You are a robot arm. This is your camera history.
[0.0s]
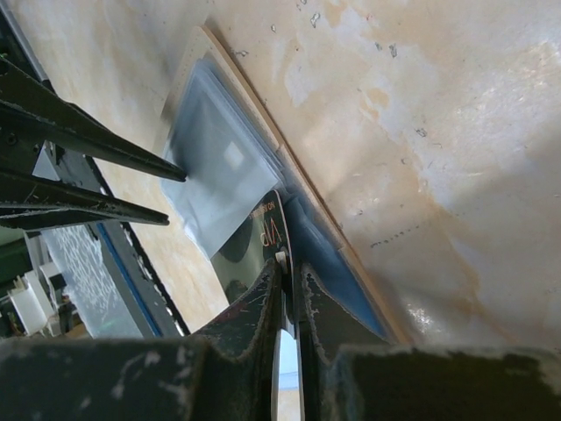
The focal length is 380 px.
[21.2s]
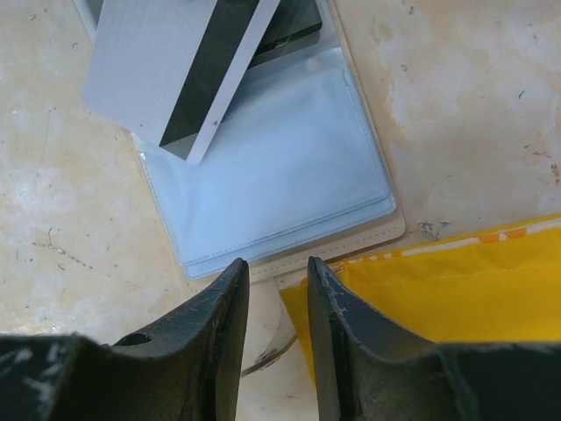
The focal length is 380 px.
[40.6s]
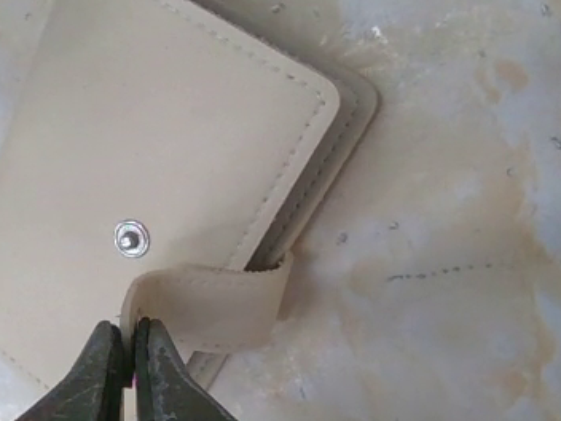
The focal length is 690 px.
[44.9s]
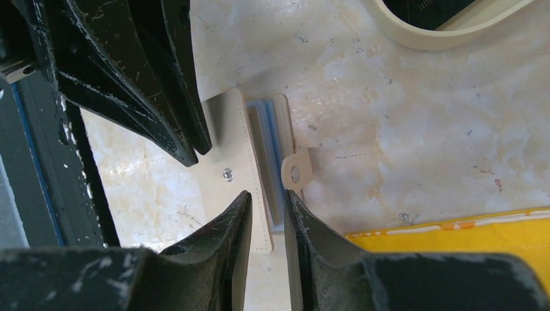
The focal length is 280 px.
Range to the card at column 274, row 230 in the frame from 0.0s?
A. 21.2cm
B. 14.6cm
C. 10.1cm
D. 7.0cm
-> B.
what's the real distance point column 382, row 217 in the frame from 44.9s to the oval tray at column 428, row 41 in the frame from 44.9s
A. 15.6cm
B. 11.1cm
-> B.
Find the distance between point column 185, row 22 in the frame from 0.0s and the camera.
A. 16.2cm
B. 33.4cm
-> A.
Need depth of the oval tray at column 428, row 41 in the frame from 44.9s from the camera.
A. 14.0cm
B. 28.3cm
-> A.
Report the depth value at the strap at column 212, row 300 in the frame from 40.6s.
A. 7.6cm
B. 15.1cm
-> B.
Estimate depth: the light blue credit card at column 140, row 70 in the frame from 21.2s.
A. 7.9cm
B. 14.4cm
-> B.
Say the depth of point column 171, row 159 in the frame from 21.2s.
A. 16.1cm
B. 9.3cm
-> A.
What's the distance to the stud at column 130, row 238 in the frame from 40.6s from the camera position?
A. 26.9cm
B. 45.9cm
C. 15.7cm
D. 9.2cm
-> C.
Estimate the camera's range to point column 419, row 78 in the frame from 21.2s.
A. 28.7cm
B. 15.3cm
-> B.
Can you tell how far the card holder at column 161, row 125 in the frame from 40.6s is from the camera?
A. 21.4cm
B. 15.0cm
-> B.
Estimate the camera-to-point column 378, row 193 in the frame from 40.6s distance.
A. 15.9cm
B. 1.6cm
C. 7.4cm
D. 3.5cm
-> A.
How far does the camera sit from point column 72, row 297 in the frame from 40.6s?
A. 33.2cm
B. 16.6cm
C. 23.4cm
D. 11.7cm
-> B.
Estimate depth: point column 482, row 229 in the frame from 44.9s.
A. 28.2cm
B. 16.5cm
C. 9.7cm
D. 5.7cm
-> B.
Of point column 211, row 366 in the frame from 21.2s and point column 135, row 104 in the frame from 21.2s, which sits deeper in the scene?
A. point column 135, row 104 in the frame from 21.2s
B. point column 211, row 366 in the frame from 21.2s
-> A.
